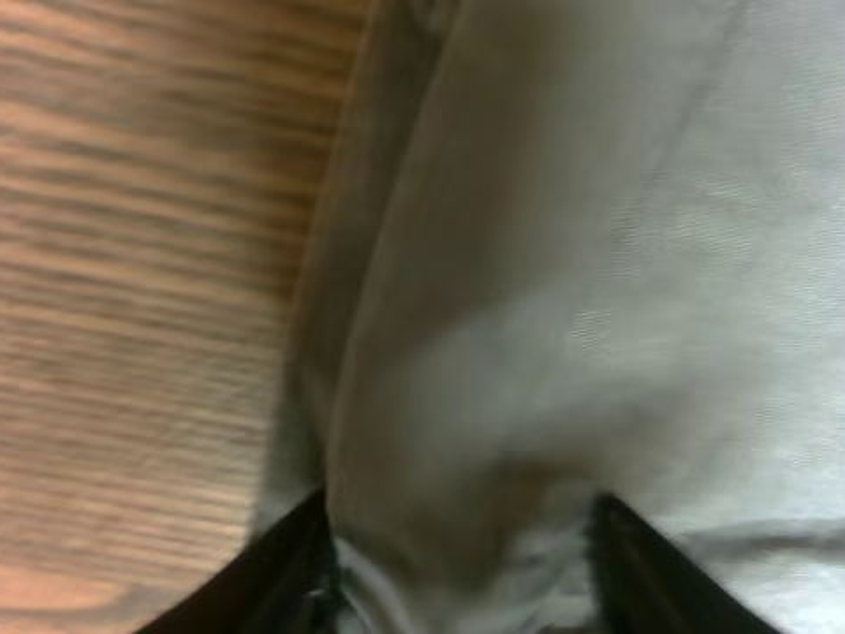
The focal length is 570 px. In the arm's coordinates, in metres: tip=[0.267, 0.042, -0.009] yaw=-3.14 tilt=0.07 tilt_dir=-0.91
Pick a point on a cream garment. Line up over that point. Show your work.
Cream garment: pixel (687, 194)
Where the gripper would land: (466, 520)
Gap right in the picture ≈ 0.028 m
Gap up in the picture ≈ 0.055 m
Picture right, in the arm's axes = (cos(yaw), sin(yaw)) = (cos(-3.14), sin(-3.14)) = (-1.000, -0.002)
Picture up, in the arm's axes = (-sin(yaw), cos(yaw)) = (0.002, -1.000)
Move = gap right · picture right + gap up · picture up = 0.028 · (-1.000, -0.002) + 0.055 · (0.002, -1.000) = (-0.028, -0.055) m
Goal = tip + move = (0.267, 0.042) + (-0.028, -0.055) = (0.239, -0.013) m
Distance to move = √((-0.028)² + (-0.055)²) = 0.062 m
Lined up to begin with (within 0.02 m)? 0.062 ≥ 0.02, so no
